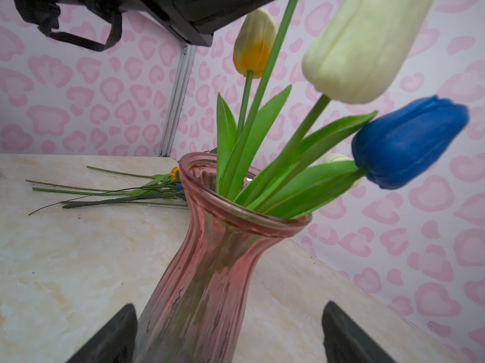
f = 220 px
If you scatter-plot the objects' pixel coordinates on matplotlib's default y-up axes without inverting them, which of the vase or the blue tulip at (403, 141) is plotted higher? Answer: the vase
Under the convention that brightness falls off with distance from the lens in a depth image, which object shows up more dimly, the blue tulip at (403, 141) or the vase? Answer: the vase
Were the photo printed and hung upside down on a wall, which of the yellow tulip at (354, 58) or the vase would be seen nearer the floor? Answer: the yellow tulip
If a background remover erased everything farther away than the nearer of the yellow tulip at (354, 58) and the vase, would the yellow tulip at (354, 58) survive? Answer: yes
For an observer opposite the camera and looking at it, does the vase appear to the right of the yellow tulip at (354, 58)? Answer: yes
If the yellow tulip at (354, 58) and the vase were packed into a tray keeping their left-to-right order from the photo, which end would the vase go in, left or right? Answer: left
